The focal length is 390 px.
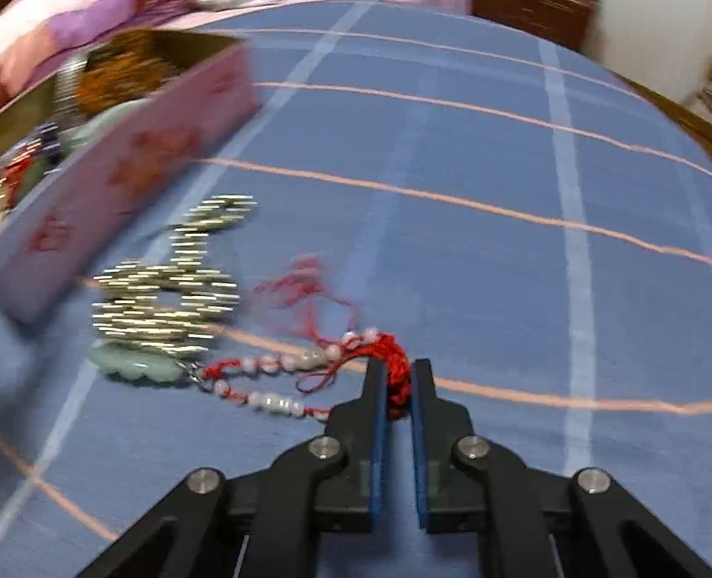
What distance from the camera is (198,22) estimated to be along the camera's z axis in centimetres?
74.1

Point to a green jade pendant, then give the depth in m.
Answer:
(137, 366), 0.132 m

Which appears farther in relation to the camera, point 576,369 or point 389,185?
point 389,185

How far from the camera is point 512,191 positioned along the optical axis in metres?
0.181

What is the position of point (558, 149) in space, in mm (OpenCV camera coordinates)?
(118, -82, 199)

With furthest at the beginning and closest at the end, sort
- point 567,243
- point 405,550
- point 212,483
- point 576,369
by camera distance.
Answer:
point 567,243 > point 576,369 > point 405,550 > point 212,483

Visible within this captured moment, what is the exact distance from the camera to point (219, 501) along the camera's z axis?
0.065 meters

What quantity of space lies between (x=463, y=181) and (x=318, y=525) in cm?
16.6

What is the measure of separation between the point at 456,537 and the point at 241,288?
0.119 m

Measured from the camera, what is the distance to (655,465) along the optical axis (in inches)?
3.87

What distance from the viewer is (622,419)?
11.2 centimetres

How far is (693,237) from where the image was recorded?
6.16 inches

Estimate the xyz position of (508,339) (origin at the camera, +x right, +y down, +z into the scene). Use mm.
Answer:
(56, 19, 136)

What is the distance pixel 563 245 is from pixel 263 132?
0.572ft

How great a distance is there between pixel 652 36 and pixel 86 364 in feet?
7.314

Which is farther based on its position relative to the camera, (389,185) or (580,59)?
(580,59)

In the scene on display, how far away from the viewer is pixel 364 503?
70 millimetres

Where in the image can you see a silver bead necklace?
(169, 302)

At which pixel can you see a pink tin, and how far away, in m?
(105, 194), 0.161 m

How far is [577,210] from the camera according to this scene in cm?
17.1
